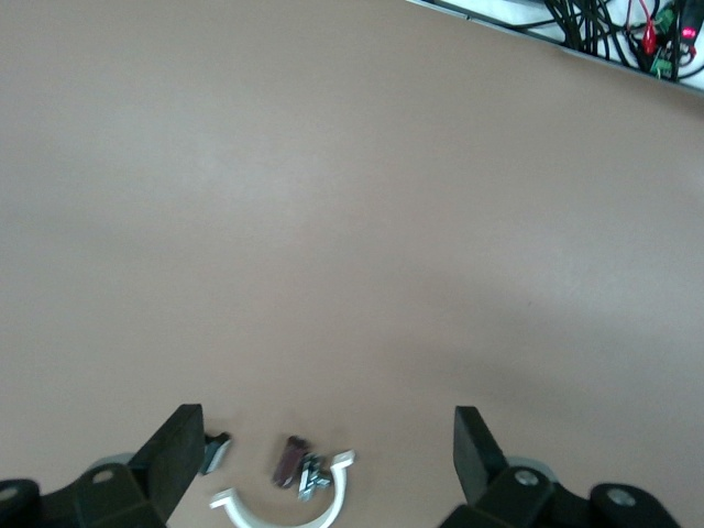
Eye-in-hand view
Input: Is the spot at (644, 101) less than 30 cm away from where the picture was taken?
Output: no
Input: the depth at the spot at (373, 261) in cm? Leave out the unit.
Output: 55.2
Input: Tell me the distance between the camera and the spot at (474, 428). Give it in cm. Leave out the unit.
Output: 13.1
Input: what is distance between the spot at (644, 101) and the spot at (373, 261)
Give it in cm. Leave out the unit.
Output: 38.9
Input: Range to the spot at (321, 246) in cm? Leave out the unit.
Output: 55.2
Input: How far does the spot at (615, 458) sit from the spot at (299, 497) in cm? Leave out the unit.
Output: 42.6
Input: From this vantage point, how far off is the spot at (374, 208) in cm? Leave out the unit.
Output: 54.5
